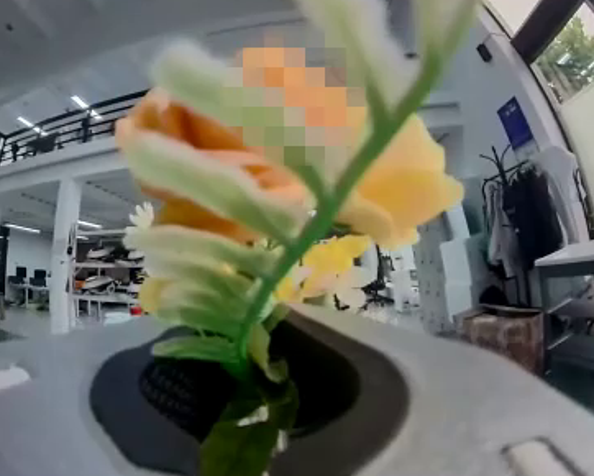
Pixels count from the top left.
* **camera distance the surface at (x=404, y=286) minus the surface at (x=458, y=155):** 2.97 metres
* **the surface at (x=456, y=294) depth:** 4.06 metres
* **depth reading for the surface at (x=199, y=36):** 4.55 metres
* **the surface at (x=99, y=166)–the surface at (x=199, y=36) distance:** 4.06 metres
